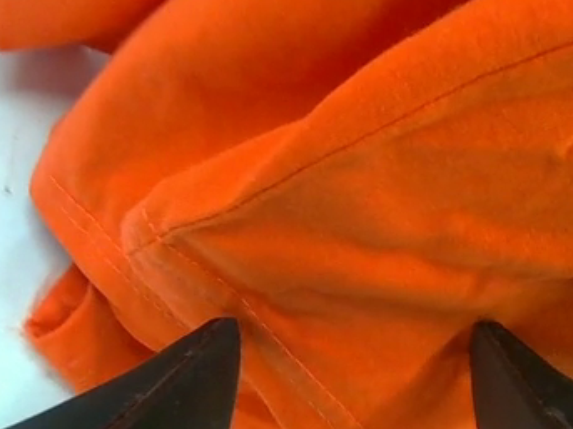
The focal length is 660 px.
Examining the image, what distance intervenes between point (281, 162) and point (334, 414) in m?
0.060

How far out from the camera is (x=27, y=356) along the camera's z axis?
0.648 feet

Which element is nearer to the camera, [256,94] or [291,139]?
[291,139]

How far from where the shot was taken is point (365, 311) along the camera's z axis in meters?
0.133

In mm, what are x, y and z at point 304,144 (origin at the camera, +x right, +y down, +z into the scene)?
(3, -12, 113)

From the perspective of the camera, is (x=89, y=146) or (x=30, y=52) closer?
(x=89, y=146)

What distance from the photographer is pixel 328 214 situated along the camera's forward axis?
121 millimetres

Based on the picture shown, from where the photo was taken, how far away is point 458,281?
0.124 m

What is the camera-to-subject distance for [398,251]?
0.123m

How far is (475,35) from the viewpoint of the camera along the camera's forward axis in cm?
9.7

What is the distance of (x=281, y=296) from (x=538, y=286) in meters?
0.052

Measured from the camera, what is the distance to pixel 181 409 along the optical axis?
0.354ft

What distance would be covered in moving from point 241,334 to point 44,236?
94 millimetres

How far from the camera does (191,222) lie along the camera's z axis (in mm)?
132

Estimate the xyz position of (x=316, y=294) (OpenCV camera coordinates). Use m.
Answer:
(0.006, 0.016, 0.133)

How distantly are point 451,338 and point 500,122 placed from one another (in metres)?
0.051

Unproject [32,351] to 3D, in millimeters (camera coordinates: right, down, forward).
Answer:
(-73, 40, 199)

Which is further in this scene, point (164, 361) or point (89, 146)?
point (89, 146)

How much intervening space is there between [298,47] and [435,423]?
0.086 metres

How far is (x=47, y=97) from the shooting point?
0.227 meters

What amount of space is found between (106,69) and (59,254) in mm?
73

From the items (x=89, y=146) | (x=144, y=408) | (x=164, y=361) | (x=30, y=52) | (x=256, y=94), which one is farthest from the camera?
(x=30, y=52)

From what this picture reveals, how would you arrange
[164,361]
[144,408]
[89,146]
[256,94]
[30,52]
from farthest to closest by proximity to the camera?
[30,52], [89,146], [256,94], [164,361], [144,408]
